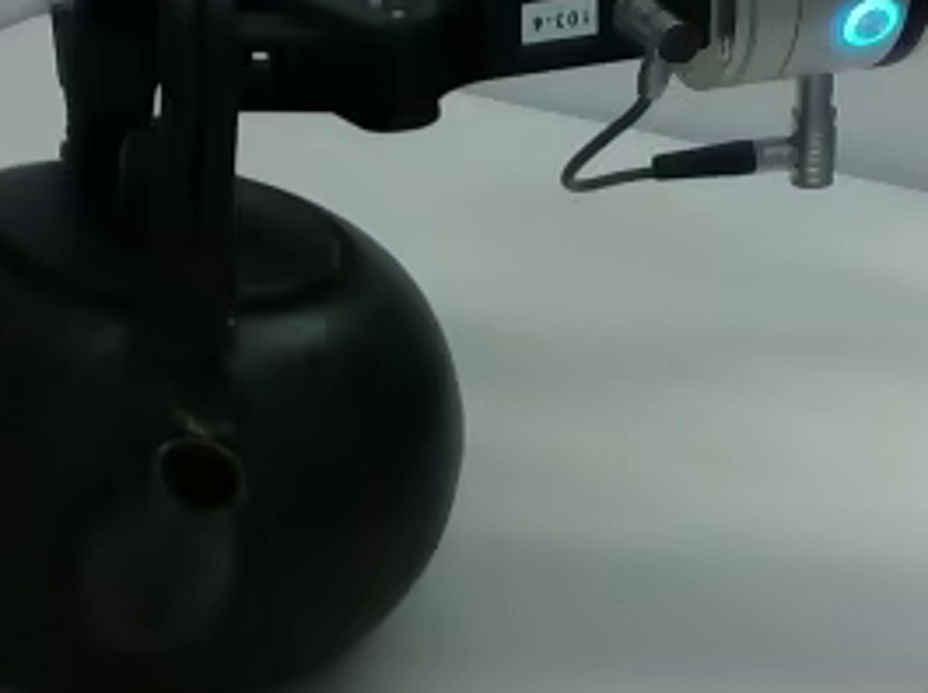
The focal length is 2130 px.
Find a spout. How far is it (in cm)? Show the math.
Pixel: (159, 547)
Edges: (89, 536), (231, 553)
Size in pixels = sqrt((231 - 89)^2 + (553 - 536)^2) = 143 px
Real size: about 2.5 cm
Distance = focal length * real size / size in pixels = 2130 * 2.5 / 143 = 37.2 cm
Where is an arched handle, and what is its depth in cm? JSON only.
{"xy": [145, 33], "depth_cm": 40.4}
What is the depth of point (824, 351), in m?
0.648
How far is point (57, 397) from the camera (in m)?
0.381
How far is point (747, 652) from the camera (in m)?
0.473
